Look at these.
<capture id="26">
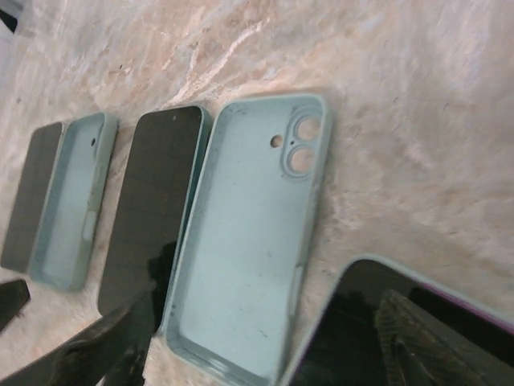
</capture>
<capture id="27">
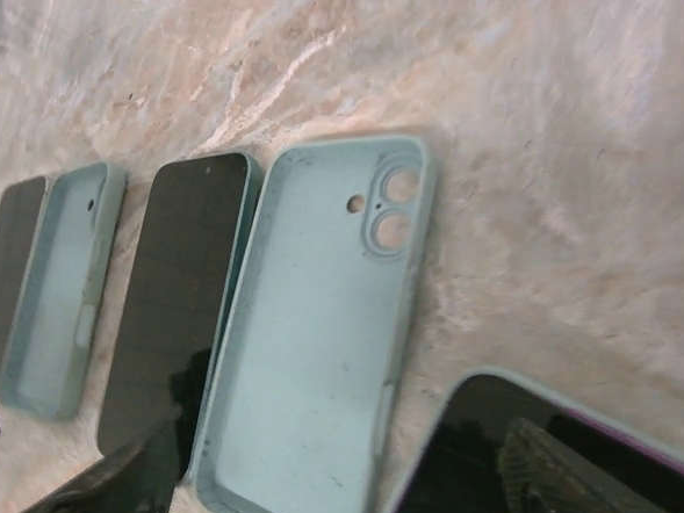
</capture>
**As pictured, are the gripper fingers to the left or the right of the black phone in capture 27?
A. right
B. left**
A

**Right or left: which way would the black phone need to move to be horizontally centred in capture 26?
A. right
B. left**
A

